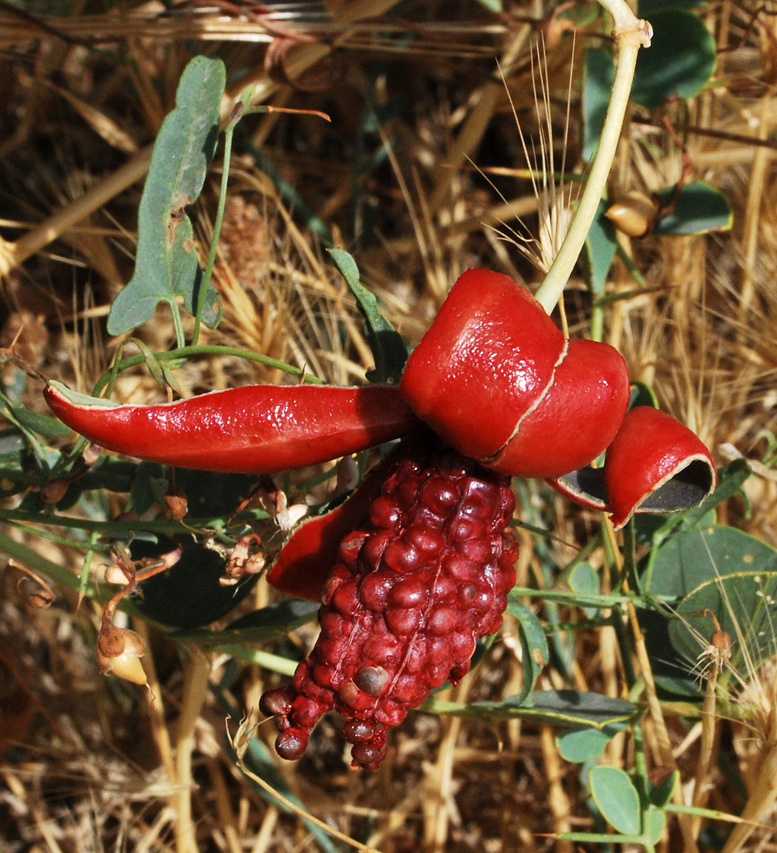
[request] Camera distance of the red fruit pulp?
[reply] 0.138 m.
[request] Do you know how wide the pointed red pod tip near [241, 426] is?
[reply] 0.008 m.
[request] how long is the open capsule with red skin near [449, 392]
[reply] 0.060 m.
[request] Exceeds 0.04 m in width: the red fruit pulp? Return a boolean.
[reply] False
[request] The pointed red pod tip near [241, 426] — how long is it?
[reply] 0.035 m.
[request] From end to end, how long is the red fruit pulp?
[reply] 0.034 m.
